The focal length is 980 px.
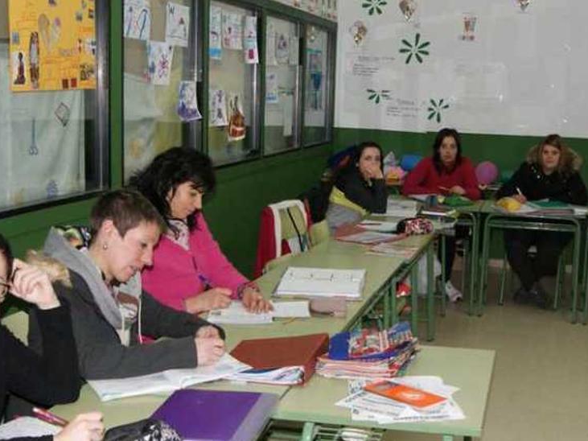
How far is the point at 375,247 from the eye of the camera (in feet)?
16.8

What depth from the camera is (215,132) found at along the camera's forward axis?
5.99 meters

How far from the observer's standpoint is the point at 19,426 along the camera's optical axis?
2304 mm

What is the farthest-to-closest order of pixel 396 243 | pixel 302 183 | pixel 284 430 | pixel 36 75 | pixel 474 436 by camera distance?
pixel 302 183, pixel 396 243, pixel 36 75, pixel 284 430, pixel 474 436

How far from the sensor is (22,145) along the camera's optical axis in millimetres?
3912

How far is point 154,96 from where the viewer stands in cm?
506

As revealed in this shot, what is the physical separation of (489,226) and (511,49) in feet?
7.16

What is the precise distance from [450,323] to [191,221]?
9.31 feet

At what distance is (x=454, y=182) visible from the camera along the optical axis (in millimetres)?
7533

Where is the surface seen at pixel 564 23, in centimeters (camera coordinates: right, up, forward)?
(226, 165, 813)

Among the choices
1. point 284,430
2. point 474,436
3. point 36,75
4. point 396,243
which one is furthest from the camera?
point 396,243

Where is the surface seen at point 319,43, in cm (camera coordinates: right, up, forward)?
(21, 147, 817)

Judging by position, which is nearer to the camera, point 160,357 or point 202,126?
point 160,357

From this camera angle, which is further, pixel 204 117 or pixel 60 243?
pixel 204 117

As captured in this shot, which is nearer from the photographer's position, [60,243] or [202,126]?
[60,243]

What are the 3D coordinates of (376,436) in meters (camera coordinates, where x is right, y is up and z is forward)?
(0.25, -0.65, 2.94)

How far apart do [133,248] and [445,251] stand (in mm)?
4422

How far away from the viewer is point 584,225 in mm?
6804

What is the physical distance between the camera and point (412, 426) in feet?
8.20

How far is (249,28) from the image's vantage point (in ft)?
20.8

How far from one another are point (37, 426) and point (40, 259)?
0.59 metres

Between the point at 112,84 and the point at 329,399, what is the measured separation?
2310 millimetres

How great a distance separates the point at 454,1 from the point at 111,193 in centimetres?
601
